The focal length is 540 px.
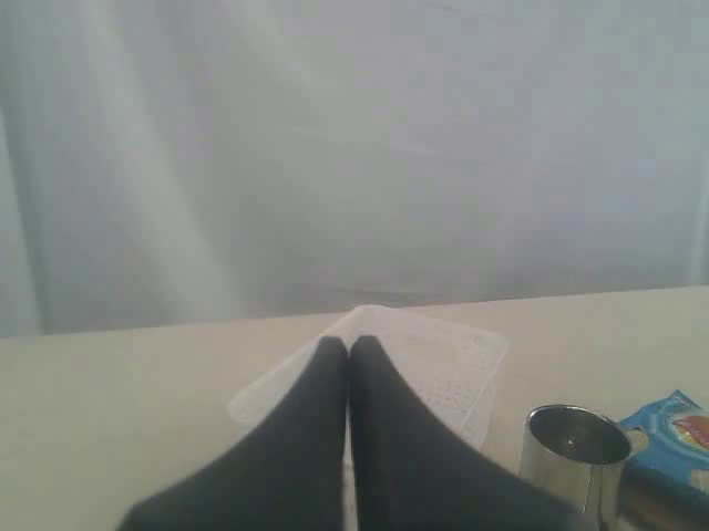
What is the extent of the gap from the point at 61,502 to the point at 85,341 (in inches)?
10.88

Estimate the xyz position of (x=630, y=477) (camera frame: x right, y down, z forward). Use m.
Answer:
(0.207, 0.176, 0.412)

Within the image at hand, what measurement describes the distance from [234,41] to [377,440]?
862 millimetres

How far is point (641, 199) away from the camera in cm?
112.9

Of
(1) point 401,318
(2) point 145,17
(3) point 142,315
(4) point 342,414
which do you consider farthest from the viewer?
(3) point 142,315

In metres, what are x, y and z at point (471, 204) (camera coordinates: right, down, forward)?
(0.226, -0.072, 1.044)

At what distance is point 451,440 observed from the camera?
7.6 cm

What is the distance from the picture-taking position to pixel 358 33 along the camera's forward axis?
89.4 cm

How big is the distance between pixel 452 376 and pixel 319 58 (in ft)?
1.95

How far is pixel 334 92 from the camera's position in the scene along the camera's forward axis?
0.91 meters

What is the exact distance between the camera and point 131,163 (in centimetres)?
85.4

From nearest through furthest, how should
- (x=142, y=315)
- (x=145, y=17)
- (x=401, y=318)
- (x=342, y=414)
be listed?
(x=342, y=414) → (x=401, y=318) → (x=145, y=17) → (x=142, y=315)

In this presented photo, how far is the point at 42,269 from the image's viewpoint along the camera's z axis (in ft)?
2.83

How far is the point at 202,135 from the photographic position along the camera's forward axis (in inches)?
34.40

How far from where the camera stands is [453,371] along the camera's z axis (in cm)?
49.9

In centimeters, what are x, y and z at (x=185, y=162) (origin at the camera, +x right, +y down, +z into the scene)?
(-27.0, -12.8, 87.8)

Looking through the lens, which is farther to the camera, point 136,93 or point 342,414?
point 136,93

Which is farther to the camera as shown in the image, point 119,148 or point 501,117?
point 501,117

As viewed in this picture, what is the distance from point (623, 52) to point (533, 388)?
0.74 meters

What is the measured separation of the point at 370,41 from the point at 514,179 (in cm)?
38.0

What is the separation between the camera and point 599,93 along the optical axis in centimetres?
103.1

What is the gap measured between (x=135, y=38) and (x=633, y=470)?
2.653ft

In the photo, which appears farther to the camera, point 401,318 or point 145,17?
point 145,17
